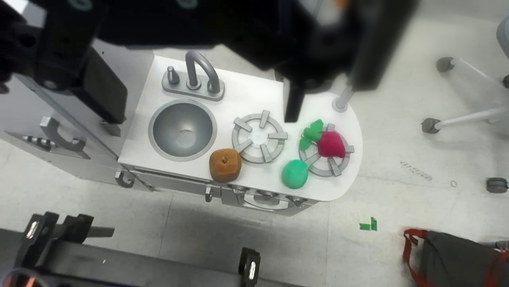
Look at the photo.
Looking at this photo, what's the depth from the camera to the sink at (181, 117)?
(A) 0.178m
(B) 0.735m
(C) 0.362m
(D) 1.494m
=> B
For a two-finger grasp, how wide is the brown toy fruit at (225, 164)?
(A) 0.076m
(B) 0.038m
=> A
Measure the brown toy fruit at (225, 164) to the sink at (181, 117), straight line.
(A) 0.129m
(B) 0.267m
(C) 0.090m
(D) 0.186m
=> D
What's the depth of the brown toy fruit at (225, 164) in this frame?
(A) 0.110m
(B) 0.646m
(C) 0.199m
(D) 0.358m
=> B
